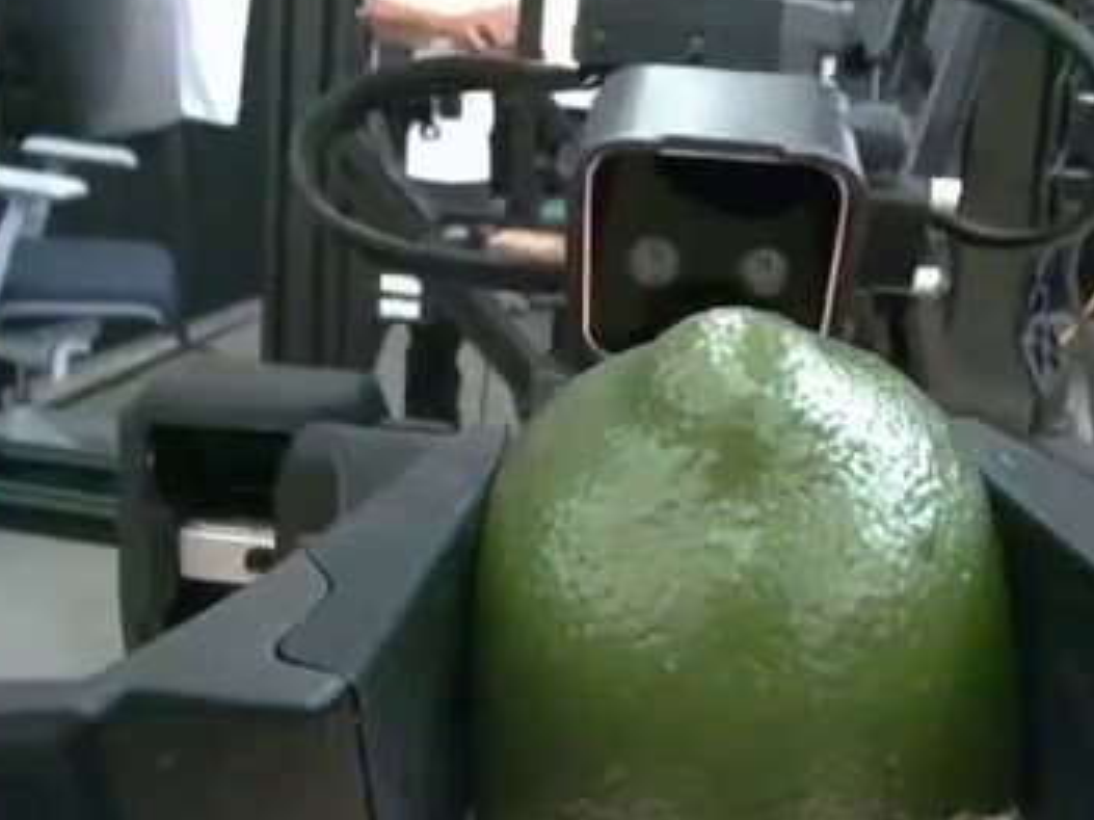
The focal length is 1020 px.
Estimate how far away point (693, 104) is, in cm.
17.0
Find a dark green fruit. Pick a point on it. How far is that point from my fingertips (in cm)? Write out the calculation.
Where the fingertips would meet: at (751, 480), depth ≈ 10.9 cm
Dark green fruit: at (749, 718), depth ≈ 7.4 cm
Ahead = object depth - fingertip depth = 7.4 - 10.9 = -3.5 cm
Right of the fingertips ≈ -0.3 cm
Down from the fingertips ≈ 1.2 cm
Straight-line distance = √(ahead² + right² + down²) = √((-3.5)² + (-0.3)² + 1.2²) = 3.7 cm
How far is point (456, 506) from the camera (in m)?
0.084
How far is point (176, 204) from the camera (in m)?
3.031
